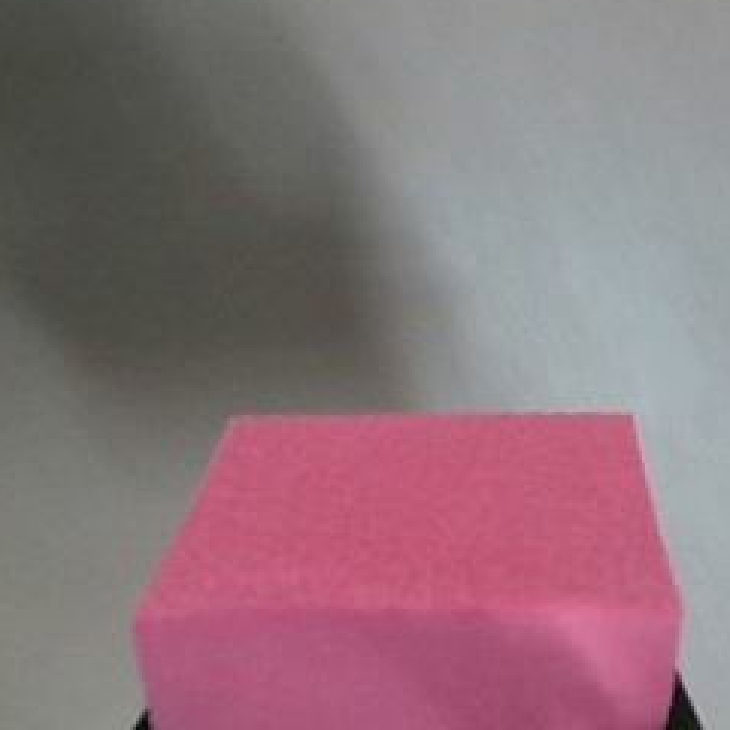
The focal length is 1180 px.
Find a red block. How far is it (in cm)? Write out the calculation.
Position in the image: (410, 622)
Edges: (149, 693), (667, 693)
Span in the image = 667 − 149 = 518 px
Actual span ≈ 5.5 cm
Distance = focal length × actual span ÷ span in the image = 1180 × 5.5 ÷ 518 = 12.5 cm
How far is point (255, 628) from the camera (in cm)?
12.1
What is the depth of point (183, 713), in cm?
12.3
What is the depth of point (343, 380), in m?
0.29
